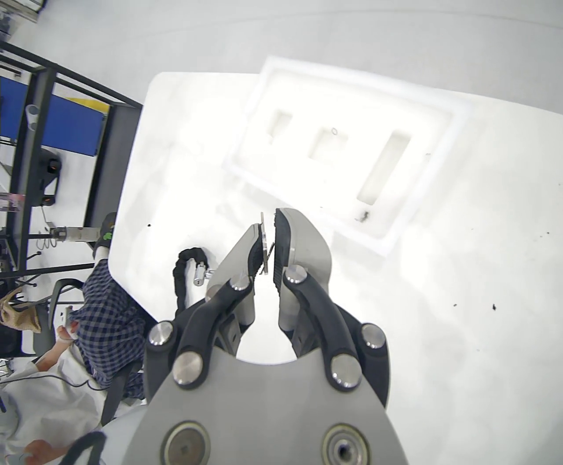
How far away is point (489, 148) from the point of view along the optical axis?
236 millimetres

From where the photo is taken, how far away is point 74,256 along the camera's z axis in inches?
83.59

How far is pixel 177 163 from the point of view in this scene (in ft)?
1.62

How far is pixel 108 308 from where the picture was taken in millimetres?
553

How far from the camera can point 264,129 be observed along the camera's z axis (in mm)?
351

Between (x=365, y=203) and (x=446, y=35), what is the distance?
1.00 m

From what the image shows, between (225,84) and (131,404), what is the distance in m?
1.04

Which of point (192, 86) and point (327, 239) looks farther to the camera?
point (192, 86)

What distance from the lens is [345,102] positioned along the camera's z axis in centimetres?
28.9

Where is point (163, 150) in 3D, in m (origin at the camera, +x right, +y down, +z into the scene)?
(-0.275, -0.184, 0.519)

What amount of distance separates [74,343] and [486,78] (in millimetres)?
1833

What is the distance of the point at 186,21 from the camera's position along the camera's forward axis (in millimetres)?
1363

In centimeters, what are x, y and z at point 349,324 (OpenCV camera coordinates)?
(2.8, 3.6, 7.4)

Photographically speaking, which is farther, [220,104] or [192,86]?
[192,86]

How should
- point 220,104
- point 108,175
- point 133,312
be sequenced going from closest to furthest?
1. point 220,104
2. point 133,312
3. point 108,175

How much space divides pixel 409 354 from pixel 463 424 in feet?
0.38

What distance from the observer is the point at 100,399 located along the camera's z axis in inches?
24.76

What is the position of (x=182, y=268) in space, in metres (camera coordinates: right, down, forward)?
(-0.195, 0.095, 0.448)

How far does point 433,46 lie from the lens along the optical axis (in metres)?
0.73

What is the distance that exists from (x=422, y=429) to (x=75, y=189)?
3119 mm

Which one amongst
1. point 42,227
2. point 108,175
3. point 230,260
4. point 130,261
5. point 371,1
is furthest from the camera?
point 42,227

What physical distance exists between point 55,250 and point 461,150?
12.069 ft

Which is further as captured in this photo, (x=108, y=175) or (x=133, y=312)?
(x=108, y=175)
